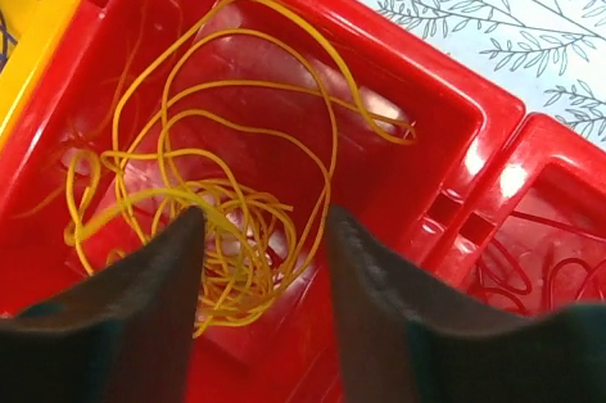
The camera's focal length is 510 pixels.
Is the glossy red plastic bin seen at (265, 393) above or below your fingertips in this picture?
below
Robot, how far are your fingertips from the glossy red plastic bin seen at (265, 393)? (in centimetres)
roughly 7.0 cm
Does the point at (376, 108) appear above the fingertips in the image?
yes
